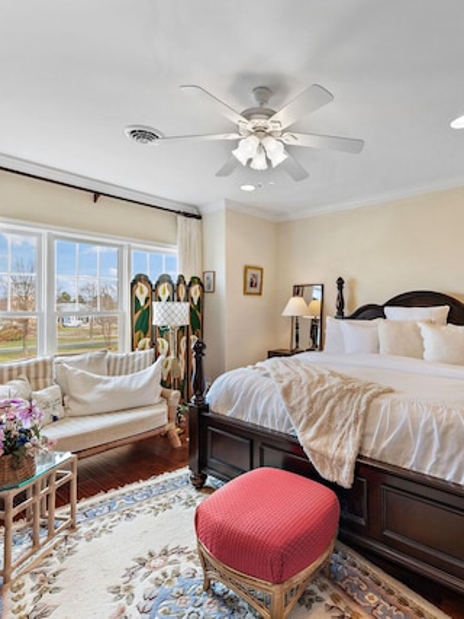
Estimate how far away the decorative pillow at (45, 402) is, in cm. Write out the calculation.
Edges: (43, 388), (55, 421)
Real size ≈ 28.0 cm
Apparent size = sqrt((55 - 43)^2 + (421 - 388)^2) = 35 px
Focal length ≈ 370 px
Distance from the camera = focal length * real size / apparent size = 370 * 28.0 / 35 = 296.0 cm
